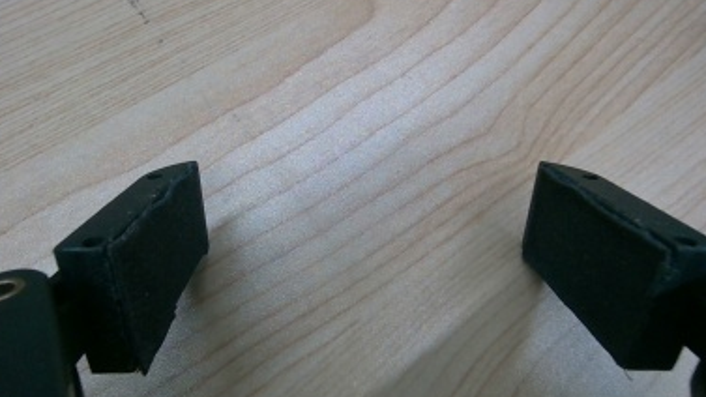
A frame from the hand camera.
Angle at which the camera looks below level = 67 degrees
